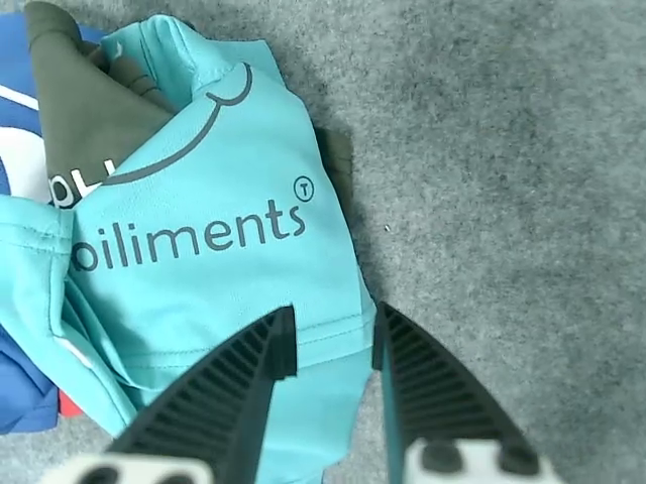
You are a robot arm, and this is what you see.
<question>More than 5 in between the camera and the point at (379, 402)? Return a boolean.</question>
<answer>true</answer>
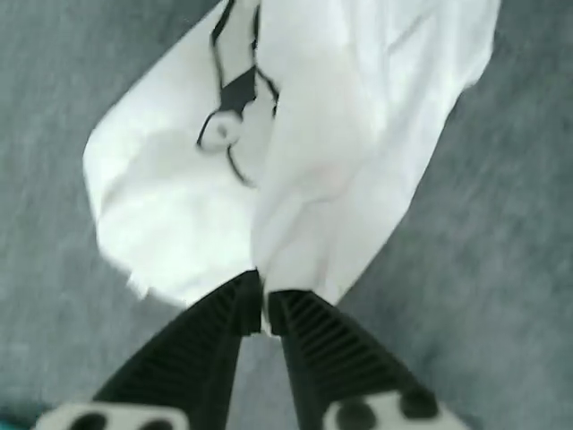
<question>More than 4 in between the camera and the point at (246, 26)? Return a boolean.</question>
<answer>true</answer>
